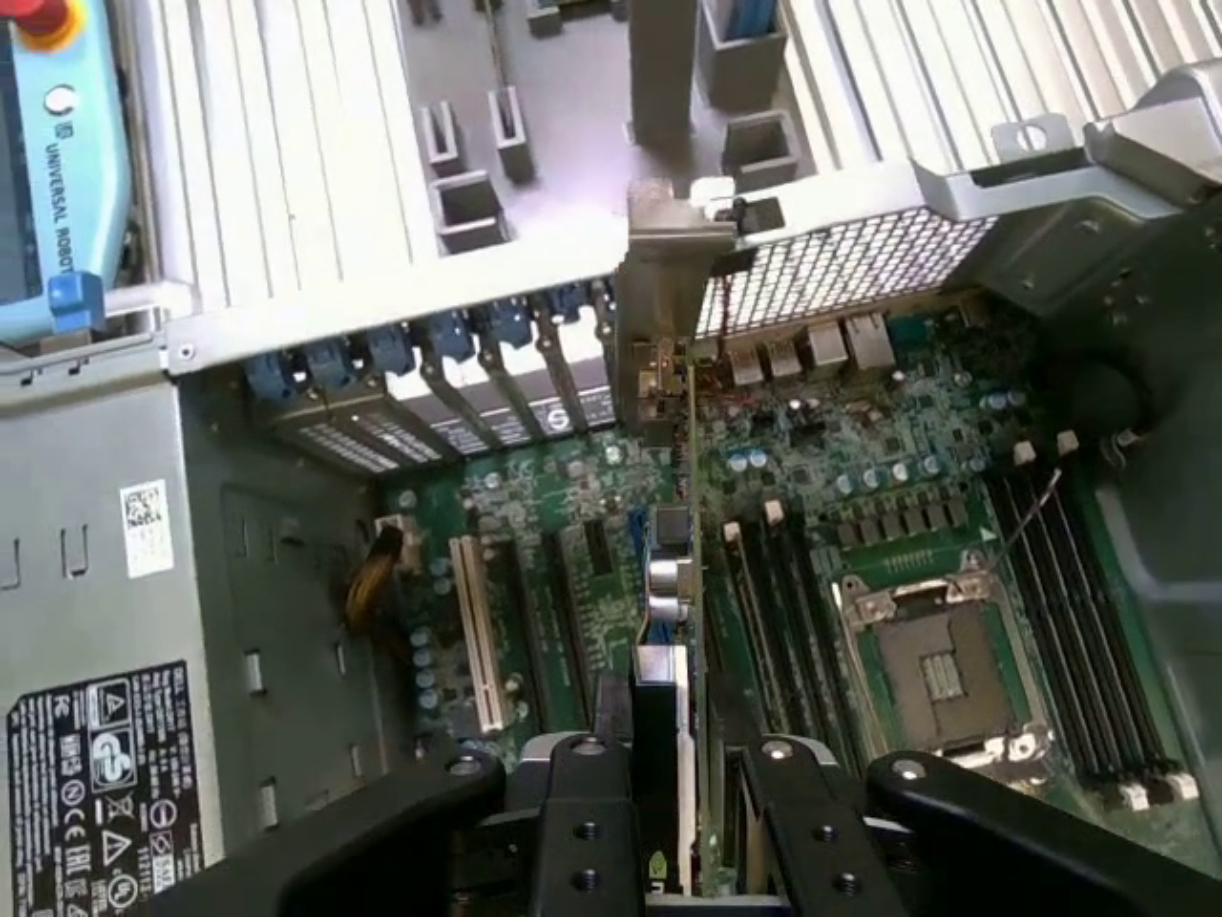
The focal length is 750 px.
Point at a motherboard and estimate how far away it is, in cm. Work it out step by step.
Location: (913, 583)
Endpoints: (396, 479), (1126, 590)
Size in the image = √((1126 − 396)² + (590 − 479)²) = 738 px
Real size ≈ 33.7 cm
Distance from the camera = focal length × real size / size in the image = 750 × 33.7 / 738 = 34.2 cm
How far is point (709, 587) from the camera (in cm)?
34.2
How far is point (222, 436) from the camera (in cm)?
23.5
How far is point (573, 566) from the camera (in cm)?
34.7
